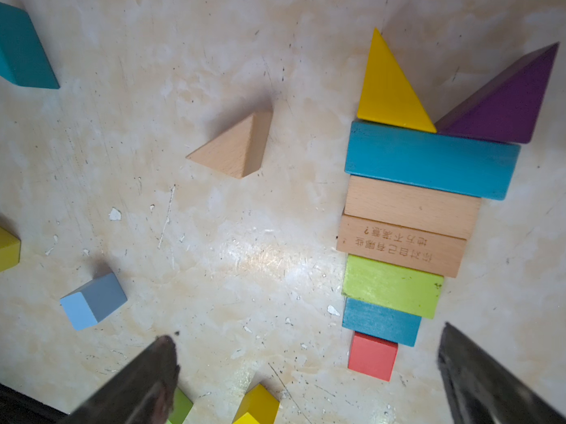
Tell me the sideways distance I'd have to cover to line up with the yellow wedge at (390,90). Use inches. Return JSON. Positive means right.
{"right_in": 1.6}
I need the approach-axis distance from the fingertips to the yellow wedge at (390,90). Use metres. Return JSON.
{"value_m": 0.085}
